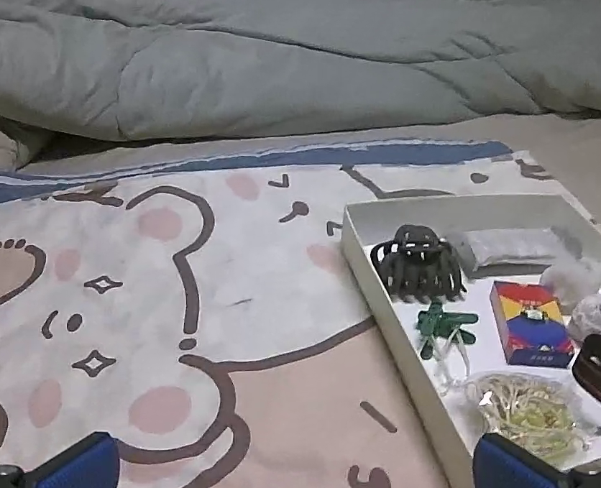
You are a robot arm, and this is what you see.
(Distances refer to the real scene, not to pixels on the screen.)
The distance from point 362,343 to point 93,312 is 9.3 inches.
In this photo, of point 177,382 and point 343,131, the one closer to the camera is point 177,382.
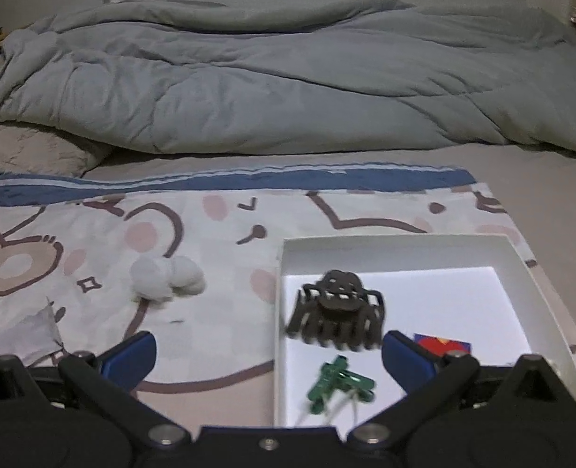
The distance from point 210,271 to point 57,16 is 33.4 inches.
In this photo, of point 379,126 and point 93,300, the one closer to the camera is point 93,300.
